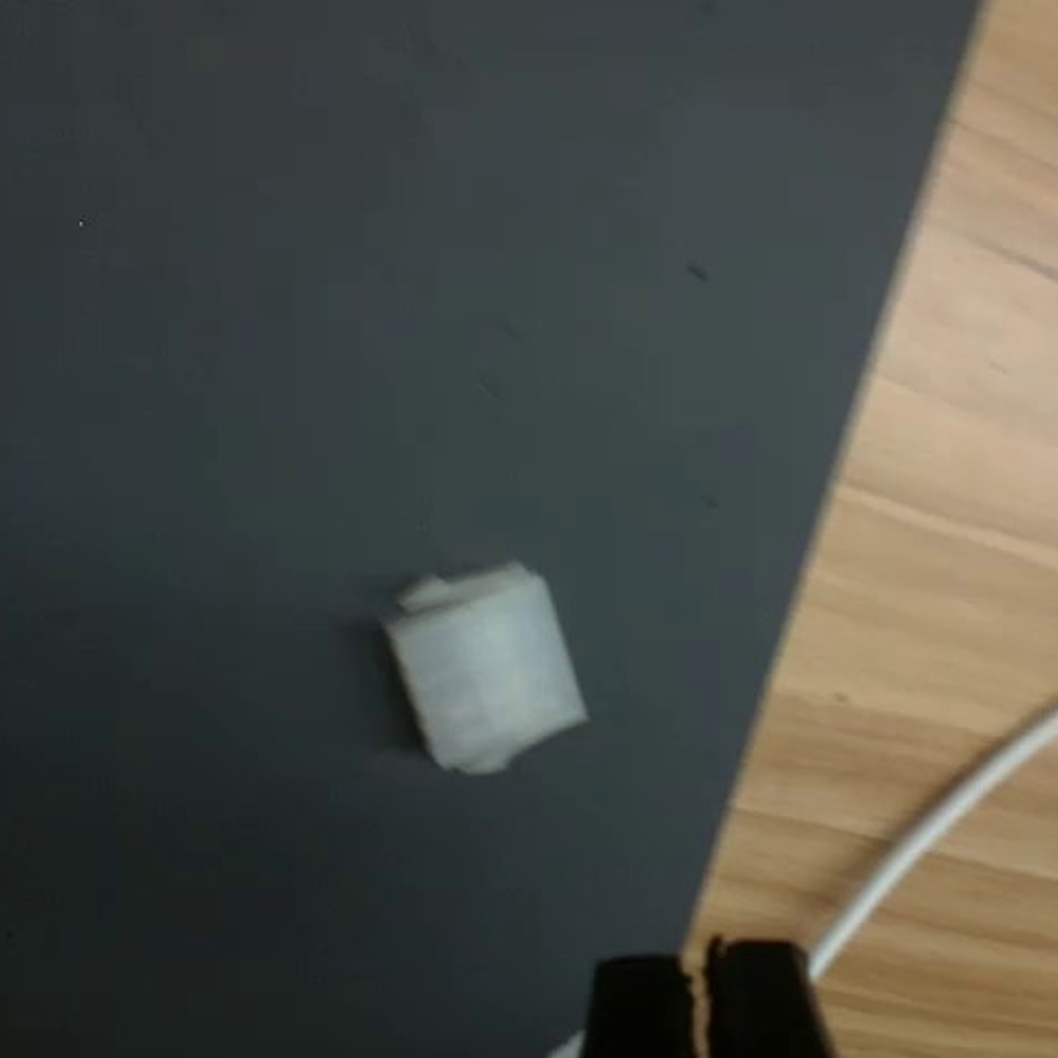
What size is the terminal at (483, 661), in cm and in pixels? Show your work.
Real size: about 3.2 cm
Edge pixels: (455, 575), (516, 758)
Size in pixels = sqrt((516 - 455)^2 + (758 - 575)^2) = 193 px
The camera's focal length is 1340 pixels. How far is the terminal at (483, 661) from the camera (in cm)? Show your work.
Distance from the camera = focal length * real size / size in pixels = 1340 * 3.2 / 193 = 22.2 cm
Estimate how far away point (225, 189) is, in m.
0.195
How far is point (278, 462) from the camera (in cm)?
20.4
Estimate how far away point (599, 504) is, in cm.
22.7
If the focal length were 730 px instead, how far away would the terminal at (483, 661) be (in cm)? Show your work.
Distance from the camera = focal length * real size / size in pixels = 730 * 3.2 / 193 = 12.1 cm
